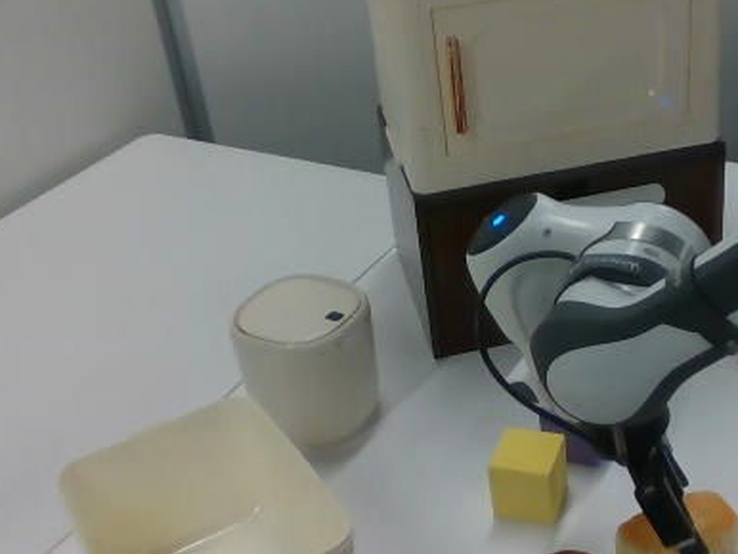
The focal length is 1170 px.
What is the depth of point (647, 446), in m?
0.943
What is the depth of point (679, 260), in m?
0.815
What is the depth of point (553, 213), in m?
0.854
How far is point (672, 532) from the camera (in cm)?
95.3
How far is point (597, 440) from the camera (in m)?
0.945
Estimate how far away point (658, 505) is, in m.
0.931
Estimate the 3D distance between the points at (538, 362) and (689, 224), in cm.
15.4
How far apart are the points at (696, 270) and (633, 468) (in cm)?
28.8
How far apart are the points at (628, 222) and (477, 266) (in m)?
0.116
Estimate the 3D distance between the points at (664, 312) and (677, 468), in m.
0.371
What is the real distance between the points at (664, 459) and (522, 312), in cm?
20.2
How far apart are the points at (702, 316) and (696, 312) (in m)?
0.004
